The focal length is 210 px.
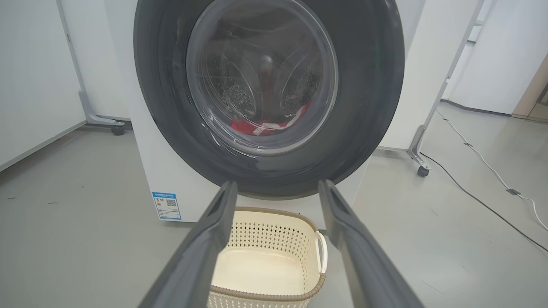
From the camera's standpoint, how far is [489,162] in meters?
1.350

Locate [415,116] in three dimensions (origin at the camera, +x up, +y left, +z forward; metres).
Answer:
(0.254, -0.727, 1.080)

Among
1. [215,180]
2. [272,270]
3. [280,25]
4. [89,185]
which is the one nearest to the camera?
[280,25]

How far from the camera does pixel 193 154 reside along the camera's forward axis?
479 millimetres

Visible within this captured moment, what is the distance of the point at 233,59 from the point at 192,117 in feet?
0.514

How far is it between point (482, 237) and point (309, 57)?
36.59 inches

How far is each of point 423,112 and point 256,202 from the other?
1.018 metres

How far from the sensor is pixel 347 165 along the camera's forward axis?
39.3 centimetres

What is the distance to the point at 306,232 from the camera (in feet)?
1.793

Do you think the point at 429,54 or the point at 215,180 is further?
the point at 429,54

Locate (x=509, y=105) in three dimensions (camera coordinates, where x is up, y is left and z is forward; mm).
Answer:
(774, -3011, 2543)

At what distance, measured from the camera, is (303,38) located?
0.411 meters

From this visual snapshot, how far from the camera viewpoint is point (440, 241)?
72.6 centimetres

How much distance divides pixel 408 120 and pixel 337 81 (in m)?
0.880

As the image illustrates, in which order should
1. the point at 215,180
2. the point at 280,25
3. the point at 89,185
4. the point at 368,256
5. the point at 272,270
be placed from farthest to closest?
the point at 89,185
the point at 272,270
the point at 215,180
the point at 280,25
the point at 368,256

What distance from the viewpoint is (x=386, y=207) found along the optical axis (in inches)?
33.78

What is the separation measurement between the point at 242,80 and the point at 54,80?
0.954 m

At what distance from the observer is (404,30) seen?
0.380 meters

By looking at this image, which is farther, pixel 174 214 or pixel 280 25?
pixel 174 214

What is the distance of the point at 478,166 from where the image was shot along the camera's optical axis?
4.203 feet

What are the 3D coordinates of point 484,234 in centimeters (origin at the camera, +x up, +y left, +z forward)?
(-27.0, -80.9, 77.8)

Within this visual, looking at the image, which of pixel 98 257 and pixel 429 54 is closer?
pixel 98 257

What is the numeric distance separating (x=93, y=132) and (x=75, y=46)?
440 mm
